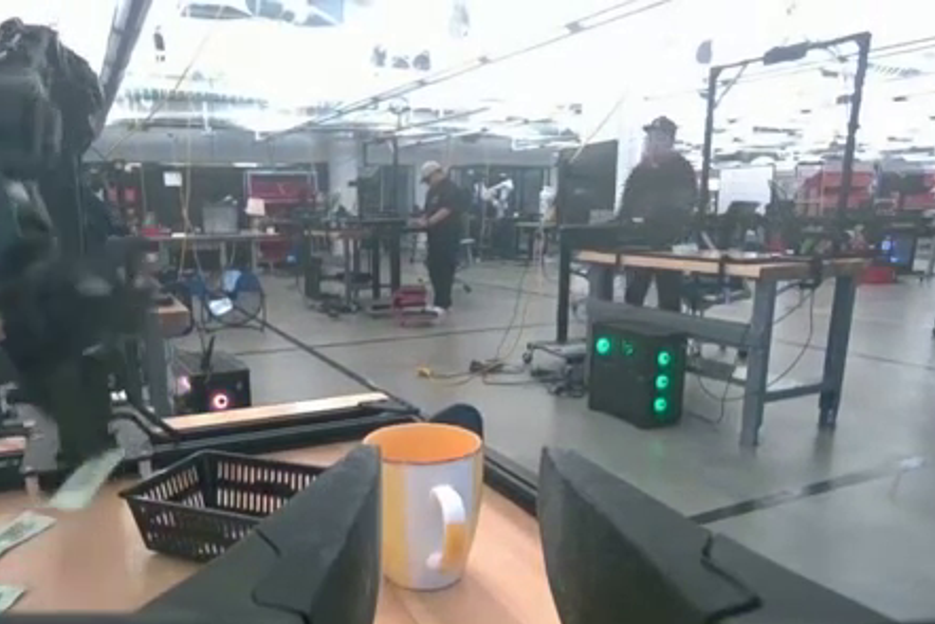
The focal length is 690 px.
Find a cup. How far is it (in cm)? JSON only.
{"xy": [428, 504], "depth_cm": 46.0}
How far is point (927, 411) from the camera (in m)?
3.372
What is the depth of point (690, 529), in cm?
7.7
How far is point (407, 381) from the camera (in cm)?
366.1
